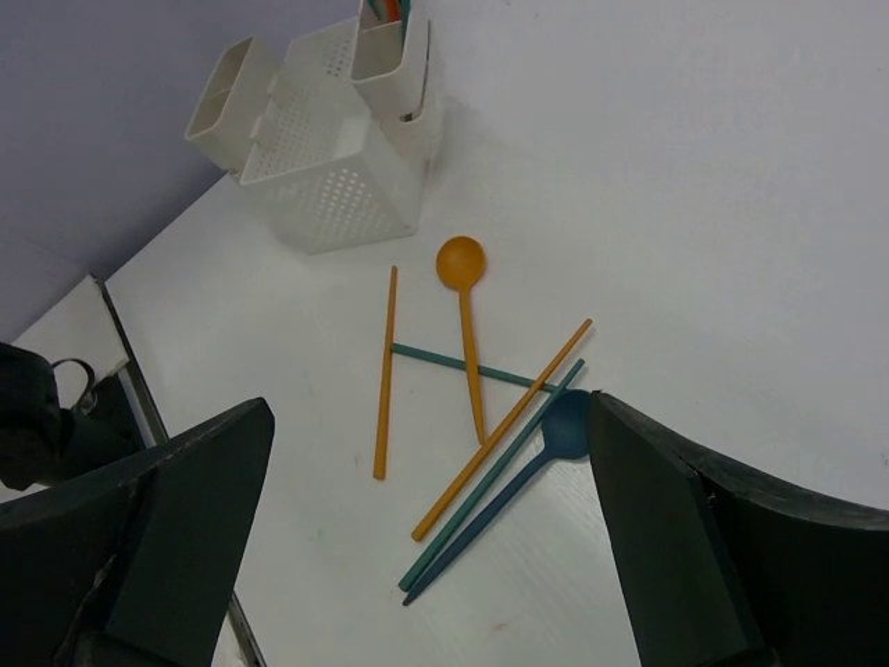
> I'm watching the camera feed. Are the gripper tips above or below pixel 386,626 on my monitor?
above
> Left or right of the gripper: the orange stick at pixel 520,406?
right
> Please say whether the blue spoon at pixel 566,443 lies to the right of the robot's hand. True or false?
true
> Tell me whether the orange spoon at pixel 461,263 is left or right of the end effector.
right
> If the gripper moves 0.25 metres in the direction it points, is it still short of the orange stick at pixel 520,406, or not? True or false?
false
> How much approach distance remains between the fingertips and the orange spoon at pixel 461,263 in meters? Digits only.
0.245
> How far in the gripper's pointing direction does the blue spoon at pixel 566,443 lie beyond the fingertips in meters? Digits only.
0.087
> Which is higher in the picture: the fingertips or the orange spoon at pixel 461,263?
the orange spoon at pixel 461,263
